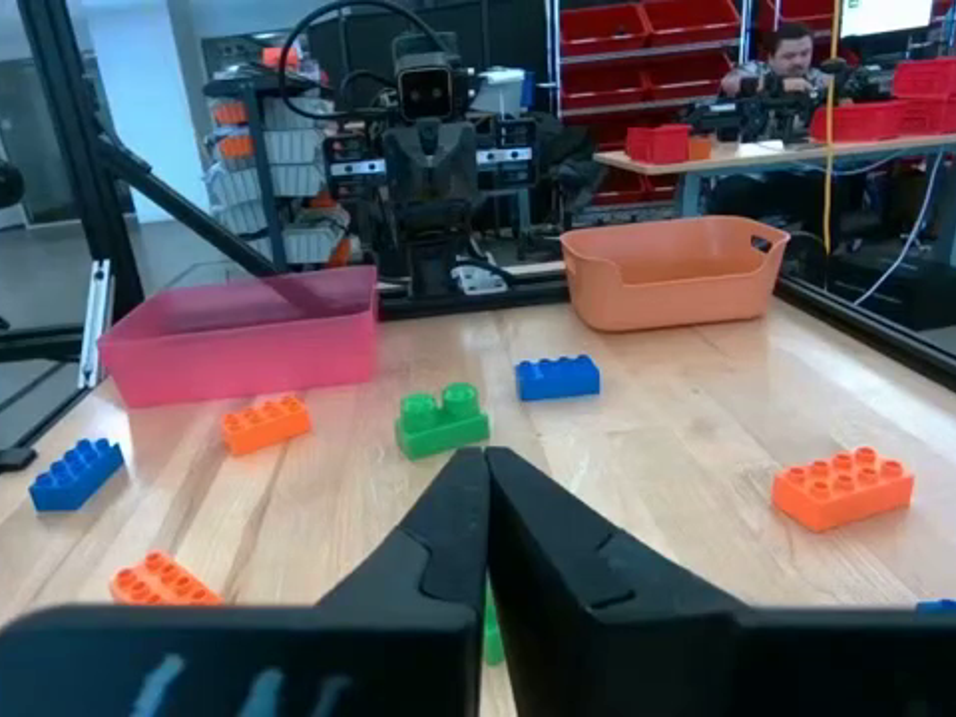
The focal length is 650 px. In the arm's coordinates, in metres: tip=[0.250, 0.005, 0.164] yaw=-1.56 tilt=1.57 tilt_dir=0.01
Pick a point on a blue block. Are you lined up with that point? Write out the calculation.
Blue block: pixel (72, 478)
Going straight down, the gripper lands: below the image
Error right in the image ≈ -0.264 m
Error up in the image ≈ 0.282 m
Image right, in the arm's axes = (cos(yaw), sin(yaw)) = (cos(-1.56), sin(-1.56)) = (0.011, -1.000)
Image up, in the arm's axes = (-sin(yaw), cos(yaw)) = (1.000, 0.011)
Move = error right · image right + error up · image up = -0.264 · (0.011, -1.000) + 0.282 · (1.000, 0.011) = (0.279, 0.267) m
Goal = tip + move = (0.250, 0.005) + (0.279, 0.267) = (0.529, 0.272) m
Length of the move = √(0.279² + 0.267²) = 0.386 m
Lined up (within 0.02 m)? 0.386 ≥ 0.02, so no
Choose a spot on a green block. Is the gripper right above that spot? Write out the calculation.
Green block: pixel (437, 429)
Going straight down, the gripper lands: below the image
Error right in the image ≈ -0.016 m
Error up in the image ≈ 0.307 m
Image right, in the arm's axes = (cos(yaw), sin(yaw)) = (cos(-1.56), sin(-1.56)) = (0.011, -1.000)
Image up, in the arm's axes = (-sin(yaw), cos(yaw)) = (1.000, 0.011)
Move = error right · image right + error up · image up = -0.016 · (0.011, -1.000) + 0.307 · (1.000, 0.011) = (0.307, 0.019) m
Goal = tip + move = (0.250, 0.005) + (0.307, 0.019) = (0.557, 0.024) m
Length of the move = √(0.307² + 0.019²) = 0.308 m
Lined up (within 0.02 m)? 0.308 ≥ 0.02, so no
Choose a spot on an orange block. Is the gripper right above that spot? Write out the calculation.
Orange block: pixel (835, 490)
Going straight down, the gripper lands: below the image
Error right in the image ≈ 0.192 m
Error up in the image ≈ 0.194 m
Image right, in the arm's axes = (cos(yaw), sin(yaw)) = (cos(-1.56), sin(-1.56)) = (0.011, -1.000)
Image up, in the arm's axes = (-sin(yaw), cos(yaw)) = (1.000, 0.011)
Move = error right · image right + error up · image up = 0.192 · (0.011, -1.000) + 0.194 · (1.000, 0.011) = (0.196, -0.190) m
Goal = tip + move = (0.250, 0.005) + (0.196, -0.190) = (0.446, -0.185) m
Length of the move = √(0.196² + (-0.190)²) = 0.273 m
Lined up (within 0.02 m)? 0.273 ≥ 0.02, so no
